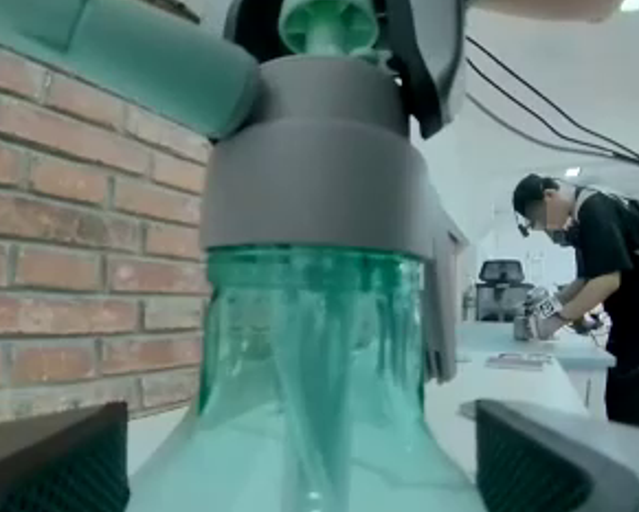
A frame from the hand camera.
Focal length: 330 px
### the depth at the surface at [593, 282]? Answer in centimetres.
Looks like 104.3 cm.

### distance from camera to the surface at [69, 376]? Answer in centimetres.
Its depth is about 34.9 cm.

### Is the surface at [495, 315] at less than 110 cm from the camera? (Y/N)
N.

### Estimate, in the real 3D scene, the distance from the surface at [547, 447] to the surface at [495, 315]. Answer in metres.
That's roughly 2.712 m.

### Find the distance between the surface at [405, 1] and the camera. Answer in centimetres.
Looks like 8.3 cm.

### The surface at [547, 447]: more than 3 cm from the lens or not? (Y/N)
Y.

